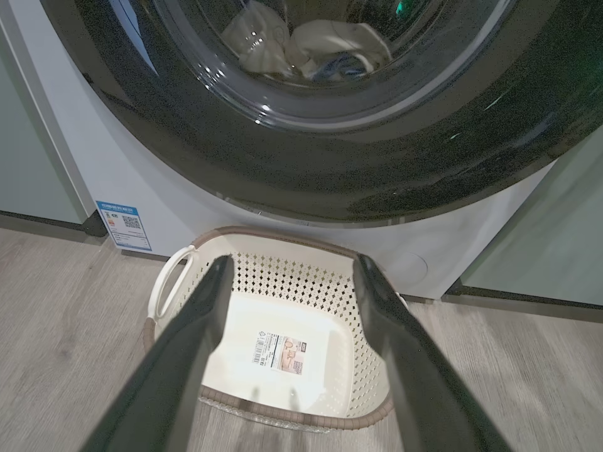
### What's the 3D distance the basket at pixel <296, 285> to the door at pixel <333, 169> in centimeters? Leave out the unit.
24.9

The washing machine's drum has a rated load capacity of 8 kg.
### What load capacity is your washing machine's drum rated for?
8 kg

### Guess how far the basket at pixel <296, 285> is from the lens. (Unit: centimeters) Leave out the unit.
51.8

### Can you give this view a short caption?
A cream basket sits on the floor in front of a front-loading washing machine.

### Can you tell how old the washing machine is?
No, I can't tell its age from here

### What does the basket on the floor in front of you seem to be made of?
Plastic, by the look of it

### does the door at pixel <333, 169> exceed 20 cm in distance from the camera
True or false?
True.

